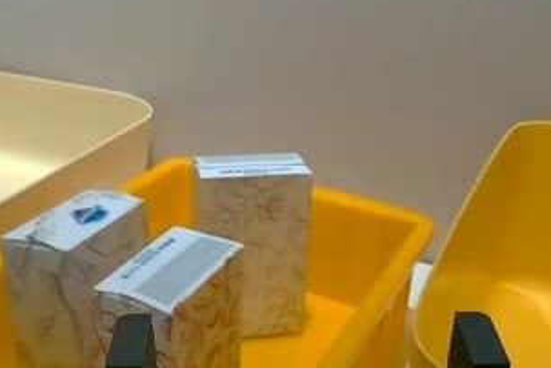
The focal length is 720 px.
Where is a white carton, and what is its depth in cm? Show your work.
Location: (251, 201)
Endpoints: (253, 155), (253, 334)
Size in pixels = 334 - 155 = 179 px
Physical size: about 10.2 cm
Distance from the camera = focal length * physical size / size in pixels = 720 * 10.2 / 179 = 41.0 cm
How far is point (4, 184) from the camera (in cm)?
59.1
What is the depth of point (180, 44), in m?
0.54
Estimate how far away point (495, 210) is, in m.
0.45
